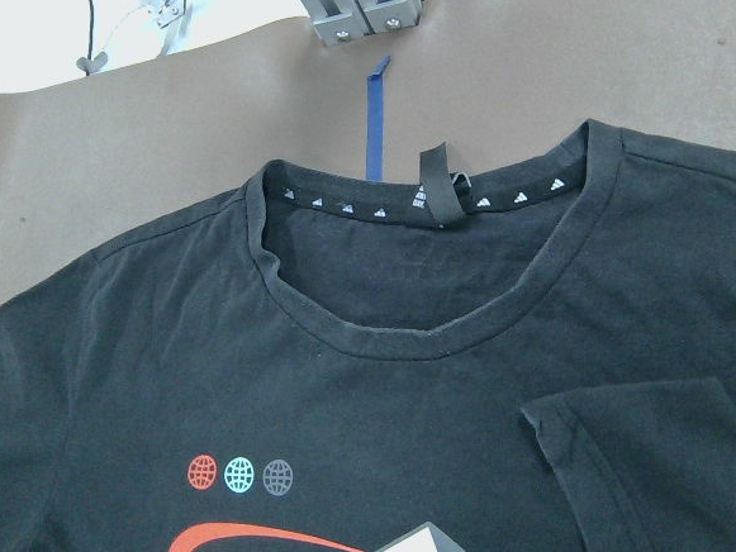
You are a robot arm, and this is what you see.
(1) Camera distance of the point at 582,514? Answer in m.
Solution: about 0.251 m
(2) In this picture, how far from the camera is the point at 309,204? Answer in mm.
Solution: about 346 mm
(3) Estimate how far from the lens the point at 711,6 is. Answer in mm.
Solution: about 300 mm
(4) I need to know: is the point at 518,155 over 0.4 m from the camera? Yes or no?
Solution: no
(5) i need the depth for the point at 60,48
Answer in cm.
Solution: about 65.5 cm
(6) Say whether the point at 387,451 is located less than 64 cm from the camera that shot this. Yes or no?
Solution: yes
